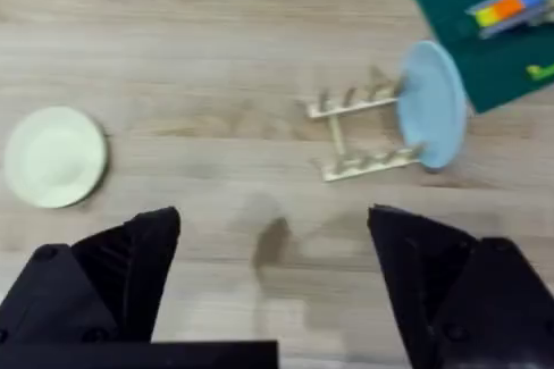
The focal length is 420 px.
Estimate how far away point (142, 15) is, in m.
0.485
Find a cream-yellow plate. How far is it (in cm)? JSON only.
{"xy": [56, 153], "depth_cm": 46.3}
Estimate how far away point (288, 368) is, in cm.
41.7
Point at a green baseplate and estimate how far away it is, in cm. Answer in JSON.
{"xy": [492, 59], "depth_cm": 44.4}
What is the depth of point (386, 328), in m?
0.416
